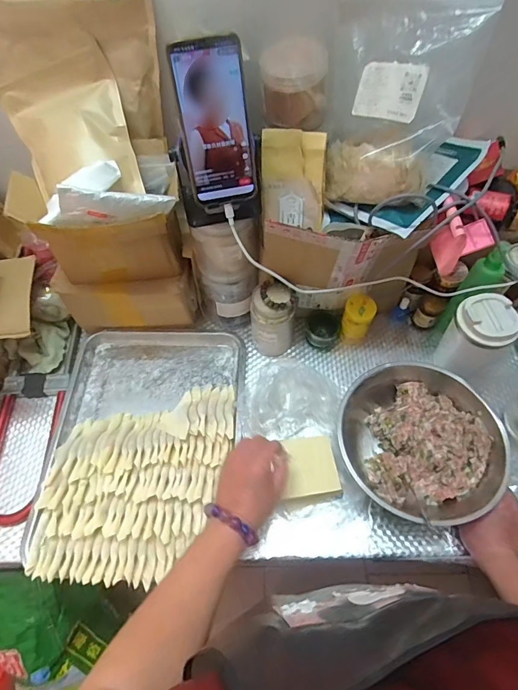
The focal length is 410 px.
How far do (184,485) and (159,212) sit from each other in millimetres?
383

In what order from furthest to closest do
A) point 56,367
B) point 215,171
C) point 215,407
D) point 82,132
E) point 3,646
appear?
point 3,646 → point 56,367 → point 215,407 → point 82,132 → point 215,171

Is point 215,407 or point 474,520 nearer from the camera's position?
point 474,520

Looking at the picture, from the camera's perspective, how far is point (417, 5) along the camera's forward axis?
1.581 feet

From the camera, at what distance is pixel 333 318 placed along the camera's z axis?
736mm

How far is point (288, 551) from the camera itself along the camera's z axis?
0.583 meters

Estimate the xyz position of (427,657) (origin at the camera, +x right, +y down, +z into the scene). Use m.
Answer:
(0.094, 0.175, 0.228)

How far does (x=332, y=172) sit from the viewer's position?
1.916 ft

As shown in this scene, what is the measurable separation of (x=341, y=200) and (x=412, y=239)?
11.4cm

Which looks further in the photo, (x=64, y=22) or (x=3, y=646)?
(x=3, y=646)

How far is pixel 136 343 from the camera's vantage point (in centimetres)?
77.3

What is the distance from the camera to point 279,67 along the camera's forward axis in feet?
1.665

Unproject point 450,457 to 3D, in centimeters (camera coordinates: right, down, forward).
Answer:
(27.8, 16.3, 59.2)

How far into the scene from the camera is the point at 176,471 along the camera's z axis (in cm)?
60.6

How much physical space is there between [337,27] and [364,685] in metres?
0.678

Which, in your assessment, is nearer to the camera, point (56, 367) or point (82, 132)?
point (82, 132)

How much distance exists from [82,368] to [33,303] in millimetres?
140

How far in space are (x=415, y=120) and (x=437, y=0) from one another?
0.122 m

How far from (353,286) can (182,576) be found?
1.542 ft

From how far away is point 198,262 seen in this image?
643 mm

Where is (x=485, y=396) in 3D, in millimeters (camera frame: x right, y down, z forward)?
(404, 92, 727)

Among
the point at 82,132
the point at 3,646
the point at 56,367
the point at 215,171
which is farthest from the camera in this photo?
the point at 3,646

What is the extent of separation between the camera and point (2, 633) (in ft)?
2.695
